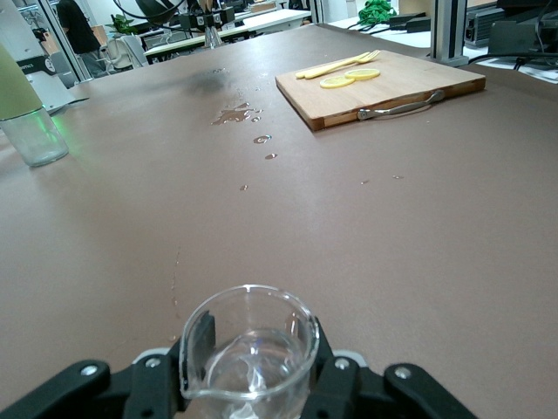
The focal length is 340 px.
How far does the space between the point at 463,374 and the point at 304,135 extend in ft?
1.09

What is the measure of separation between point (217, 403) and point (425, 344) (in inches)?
4.19

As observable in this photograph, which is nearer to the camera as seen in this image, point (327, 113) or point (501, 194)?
point (501, 194)

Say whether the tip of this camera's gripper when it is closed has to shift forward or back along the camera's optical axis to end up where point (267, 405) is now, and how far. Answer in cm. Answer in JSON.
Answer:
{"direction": "back", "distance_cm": 4.7}

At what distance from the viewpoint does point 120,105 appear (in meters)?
0.89

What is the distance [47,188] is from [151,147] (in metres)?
0.15

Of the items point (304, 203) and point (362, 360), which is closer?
point (362, 360)

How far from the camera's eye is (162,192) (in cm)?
38.2

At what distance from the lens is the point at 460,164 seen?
29.9cm

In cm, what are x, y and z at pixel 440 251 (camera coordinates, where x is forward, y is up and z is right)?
(21.7, -2.6, 10.3)

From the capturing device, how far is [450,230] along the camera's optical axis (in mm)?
232

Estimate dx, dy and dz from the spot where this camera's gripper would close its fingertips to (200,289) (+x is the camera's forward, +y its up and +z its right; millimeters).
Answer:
(70, 5, -45)

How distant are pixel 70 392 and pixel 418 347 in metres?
0.15

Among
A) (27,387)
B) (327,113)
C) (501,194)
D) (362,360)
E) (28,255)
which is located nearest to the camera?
(362,360)

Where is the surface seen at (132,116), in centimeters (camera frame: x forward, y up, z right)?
(74.8, 21.0, -33.3)

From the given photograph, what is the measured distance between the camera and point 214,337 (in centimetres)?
15.3

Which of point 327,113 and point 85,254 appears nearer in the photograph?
point 85,254

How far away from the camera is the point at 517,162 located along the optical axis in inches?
11.16

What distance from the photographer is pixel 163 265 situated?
0.871ft

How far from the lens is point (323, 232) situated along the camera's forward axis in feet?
0.85

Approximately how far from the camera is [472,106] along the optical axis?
0.41 metres

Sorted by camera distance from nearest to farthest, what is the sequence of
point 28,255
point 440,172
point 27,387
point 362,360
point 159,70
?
1. point 362,360
2. point 27,387
3. point 440,172
4. point 28,255
5. point 159,70

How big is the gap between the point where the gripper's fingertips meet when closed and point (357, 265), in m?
0.09

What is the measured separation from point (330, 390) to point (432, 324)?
0.10 m

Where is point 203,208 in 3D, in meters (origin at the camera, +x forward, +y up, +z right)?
(0.330, 0.003, -0.076)

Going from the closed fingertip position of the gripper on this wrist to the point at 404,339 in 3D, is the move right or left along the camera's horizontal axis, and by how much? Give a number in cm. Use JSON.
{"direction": "right", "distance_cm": 7.4}

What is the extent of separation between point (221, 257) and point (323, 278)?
0.274ft
